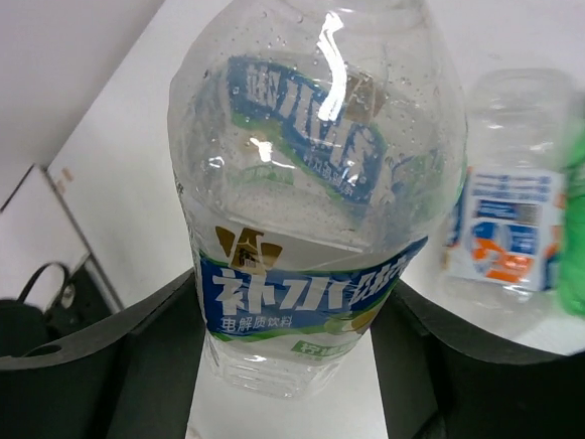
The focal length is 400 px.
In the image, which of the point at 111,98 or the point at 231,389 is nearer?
the point at 231,389

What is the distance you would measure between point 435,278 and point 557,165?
11.5cm

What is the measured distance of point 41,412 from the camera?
0.055 m

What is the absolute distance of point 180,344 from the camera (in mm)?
113

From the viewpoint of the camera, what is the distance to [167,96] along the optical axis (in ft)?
1.582

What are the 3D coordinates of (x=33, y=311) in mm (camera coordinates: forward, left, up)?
(362, 234, -84)

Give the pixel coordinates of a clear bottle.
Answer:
[311, 177]

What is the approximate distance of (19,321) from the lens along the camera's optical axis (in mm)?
350

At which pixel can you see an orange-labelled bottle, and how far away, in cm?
[502, 218], 23.0 cm

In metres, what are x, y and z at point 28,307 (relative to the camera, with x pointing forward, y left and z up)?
(0.361, 0.238, -0.080)

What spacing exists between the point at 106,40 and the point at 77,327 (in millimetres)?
367

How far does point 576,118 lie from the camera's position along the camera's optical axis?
27.7 cm

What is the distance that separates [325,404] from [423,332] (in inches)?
10.75

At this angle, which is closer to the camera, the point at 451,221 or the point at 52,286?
the point at 451,221

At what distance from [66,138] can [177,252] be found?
295 millimetres

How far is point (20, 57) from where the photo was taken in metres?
0.482

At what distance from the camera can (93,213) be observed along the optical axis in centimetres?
50.7

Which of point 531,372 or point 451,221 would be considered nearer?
point 531,372

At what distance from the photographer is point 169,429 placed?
10.3cm
